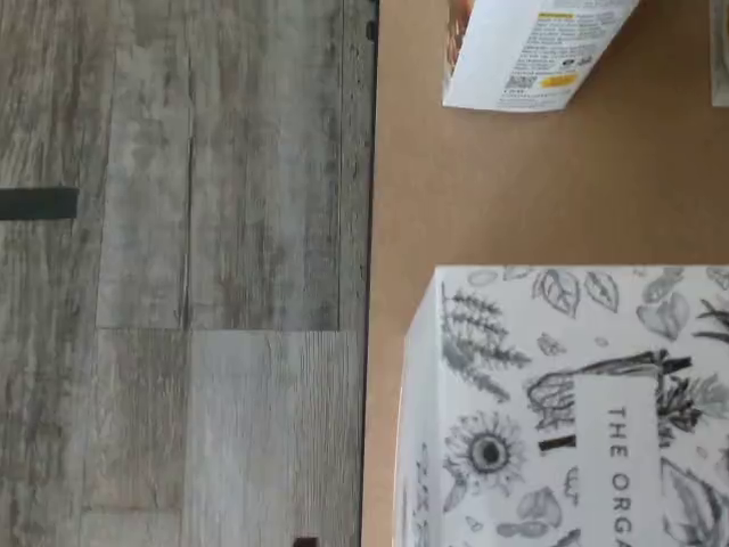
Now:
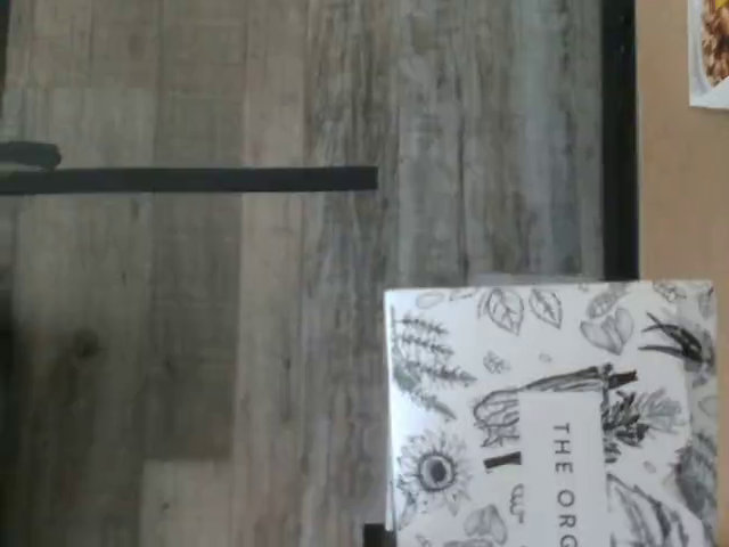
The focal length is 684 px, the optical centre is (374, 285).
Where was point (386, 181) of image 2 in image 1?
[88, 207]
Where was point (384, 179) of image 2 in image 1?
[85, 204]
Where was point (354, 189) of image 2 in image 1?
[46, 218]
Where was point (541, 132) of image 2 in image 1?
[297, 144]
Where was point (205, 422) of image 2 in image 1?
out of view
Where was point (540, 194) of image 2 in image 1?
[292, 223]
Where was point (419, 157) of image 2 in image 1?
[135, 175]
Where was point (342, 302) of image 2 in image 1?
[17, 368]
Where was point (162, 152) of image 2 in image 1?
out of view
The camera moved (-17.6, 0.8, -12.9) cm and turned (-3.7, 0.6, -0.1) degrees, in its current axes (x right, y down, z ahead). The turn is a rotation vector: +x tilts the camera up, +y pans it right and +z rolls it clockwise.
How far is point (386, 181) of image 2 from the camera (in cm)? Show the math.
Match in image 1: (88, 207)
Lens distortion: small
Corrected for the turn = (88, 207) rotated by (3.7, -0.6, 0.1) degrees = (77, 161)
Parallax in x = 77 − 386 = -309 px
Pixels from centre = 77 − 374 = -297 px
Depth = (focal length × move right − pixels from centre × move ahead) / parallax = (684 × (-17.6) − (-297) × (-12.9)) / (-309) = (-12038.4 − 3831.3) / (-309) = -15869.7 / (-309) = 51.4 cm
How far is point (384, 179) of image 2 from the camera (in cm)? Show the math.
Match in image 1: (85, 204)
Lens distortion: small
Corrected for the turn = (85, 204) rotated by (3.7, -0.6, 0.1) degrees = (74, 158)
Parallax in x = 74 − 384 = -310 px
Pixels from centre = 74 − 374 = -300 px
Depth = (focal length × move right − pixels from centre × move ahead) / parallax = (684 × (-17.6) − (-300) × (-12.9)) / (-310) = (-12038.4 − 3870) / (-310) = -15908.4 / (-310) = 51.3 cm
